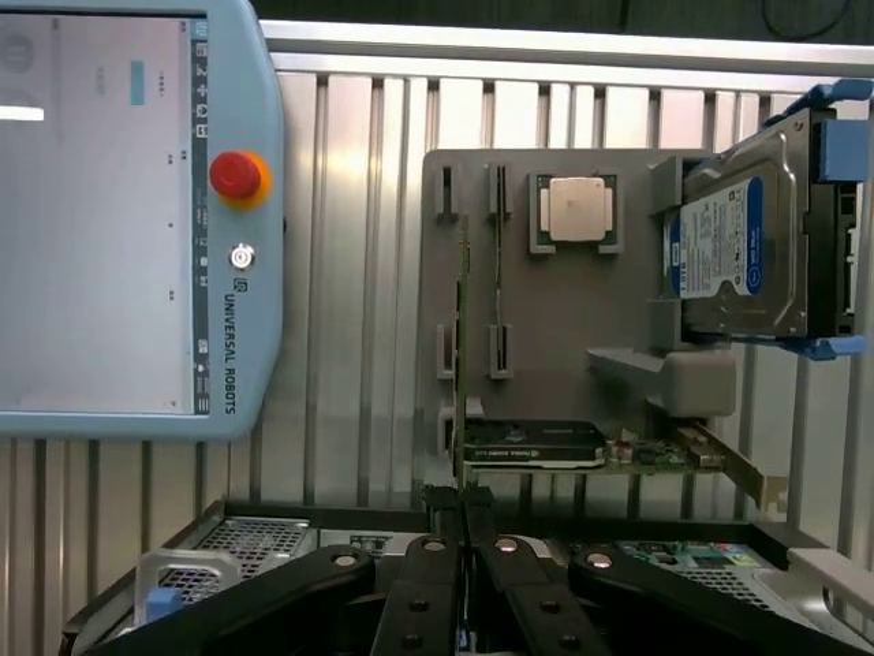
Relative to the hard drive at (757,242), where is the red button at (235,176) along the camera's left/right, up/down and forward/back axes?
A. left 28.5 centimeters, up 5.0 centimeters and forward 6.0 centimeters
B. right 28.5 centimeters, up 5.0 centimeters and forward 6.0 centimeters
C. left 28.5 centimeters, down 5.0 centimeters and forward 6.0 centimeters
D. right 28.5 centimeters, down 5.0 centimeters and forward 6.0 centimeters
A

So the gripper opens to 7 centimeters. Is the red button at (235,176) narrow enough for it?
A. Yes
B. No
A

